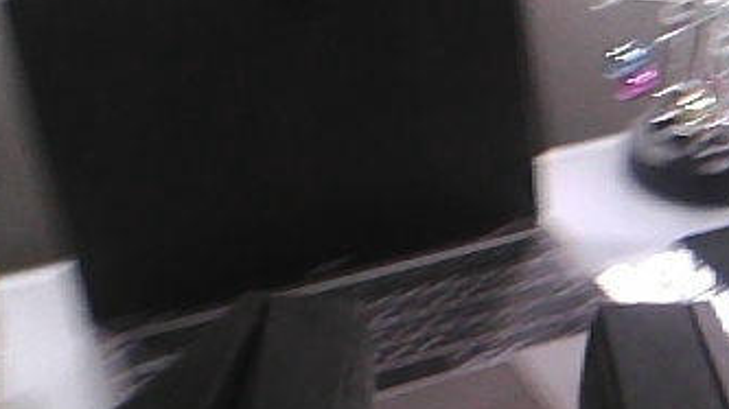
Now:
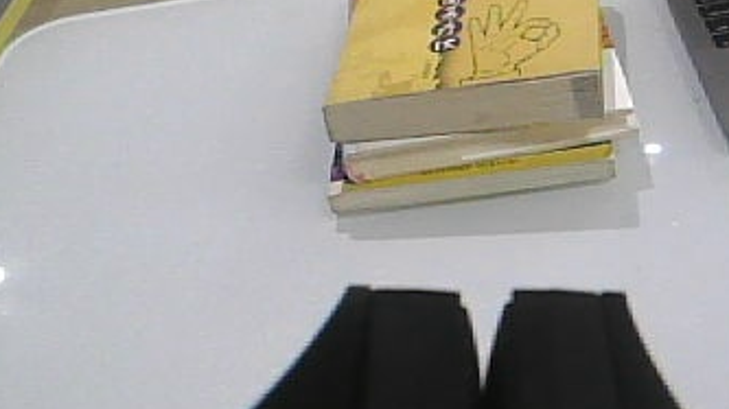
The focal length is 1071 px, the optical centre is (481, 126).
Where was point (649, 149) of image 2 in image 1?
out of view
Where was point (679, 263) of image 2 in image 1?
out of view
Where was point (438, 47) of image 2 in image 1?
out of view
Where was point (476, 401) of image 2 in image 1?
on the gripper
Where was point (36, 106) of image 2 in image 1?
out of view
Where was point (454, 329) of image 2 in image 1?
on the gripper
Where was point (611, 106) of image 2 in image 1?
out of view
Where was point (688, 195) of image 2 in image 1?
out of view
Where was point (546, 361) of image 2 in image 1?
on the gripper
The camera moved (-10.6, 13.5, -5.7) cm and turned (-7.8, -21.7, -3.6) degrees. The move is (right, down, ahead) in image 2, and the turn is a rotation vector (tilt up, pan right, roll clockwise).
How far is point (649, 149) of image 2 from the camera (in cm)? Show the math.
In image 1: out of view, so can't triangulate
Depth by eye ≈ 58.5 cm
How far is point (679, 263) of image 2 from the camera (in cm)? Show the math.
In image 1: out of view, so can't triangulate
Depth by eye ≈ 50.8 cm
